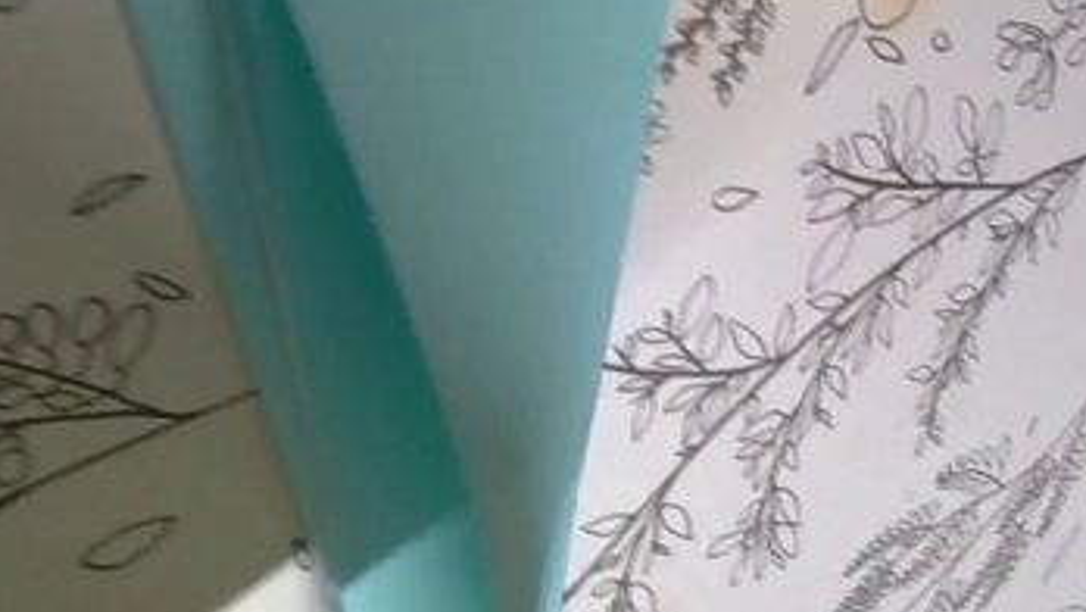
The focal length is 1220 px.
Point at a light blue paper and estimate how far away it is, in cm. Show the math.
Location: (351, 401)
Edge pixels: (244, 336), (392, 285)
Size in the image = √((392 − 244)² + (336 − 285)²) = 157 px
Physical size ≈ 1.2 cm
Depth = focal length × physical size ÷ size in the image = 1220 × 1.2 ÷ 157 = 9.3 cm
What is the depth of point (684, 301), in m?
0.121
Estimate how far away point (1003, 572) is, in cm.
18.7
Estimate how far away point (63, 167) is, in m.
0.079
